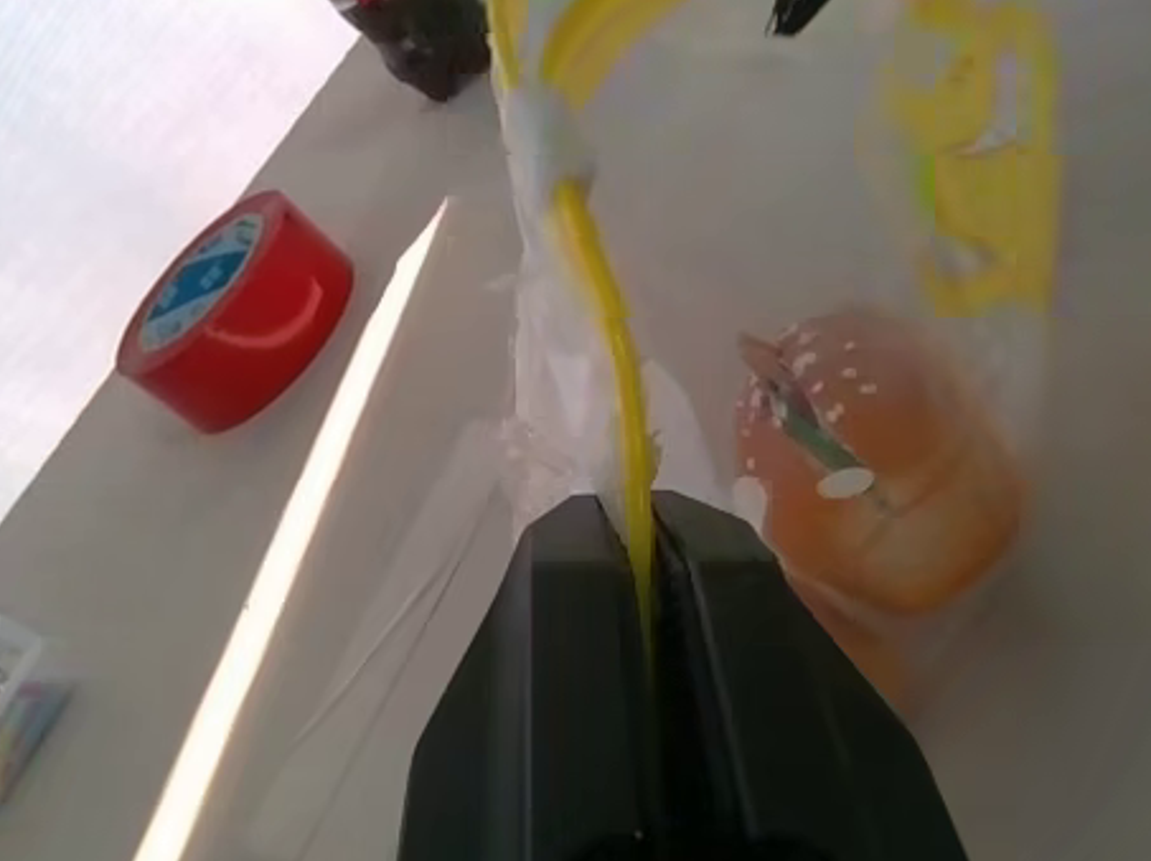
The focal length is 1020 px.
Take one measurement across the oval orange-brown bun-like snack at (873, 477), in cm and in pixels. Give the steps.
Actual span ≈ 5.8 cm
Endpoints: (768, 341), (961, 590)
Apparent span = √((961 − 768)² + (590 − 341)²) = 315 px
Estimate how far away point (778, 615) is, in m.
0.072
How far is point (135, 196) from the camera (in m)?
0.840
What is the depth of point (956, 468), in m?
0.169
